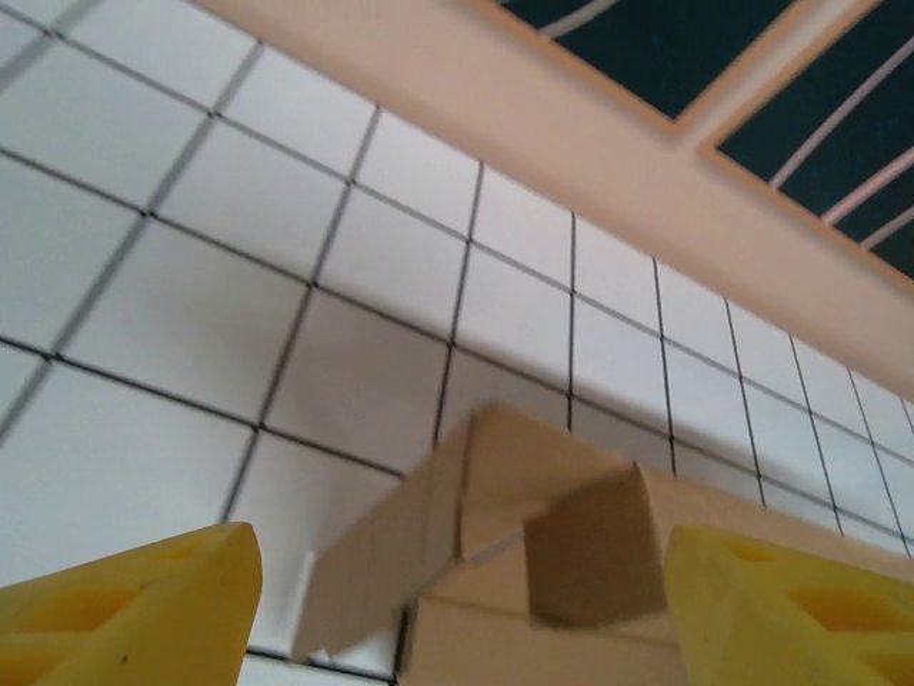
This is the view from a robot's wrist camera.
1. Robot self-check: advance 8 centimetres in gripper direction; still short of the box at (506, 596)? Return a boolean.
true
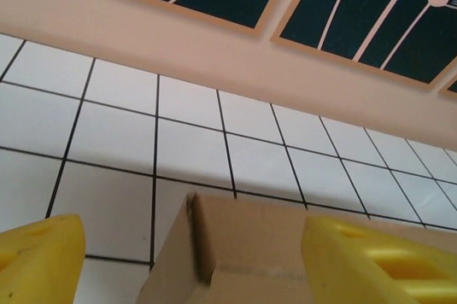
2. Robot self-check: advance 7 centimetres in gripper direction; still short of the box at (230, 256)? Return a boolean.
false
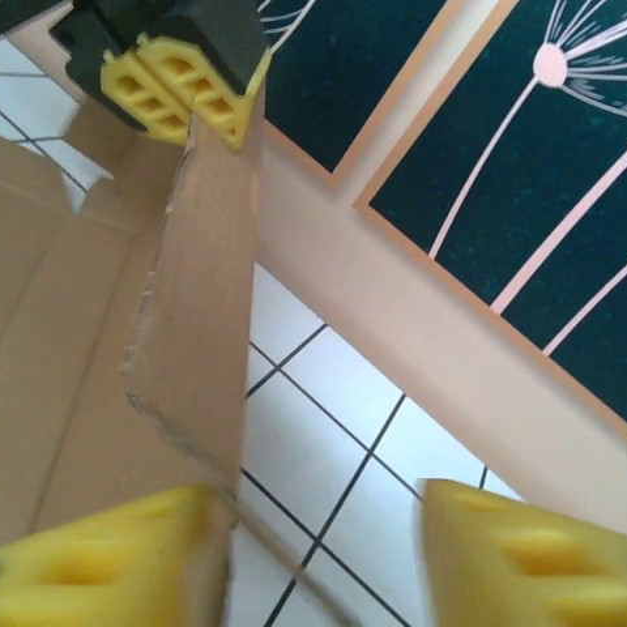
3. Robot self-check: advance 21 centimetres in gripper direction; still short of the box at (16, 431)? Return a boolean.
false
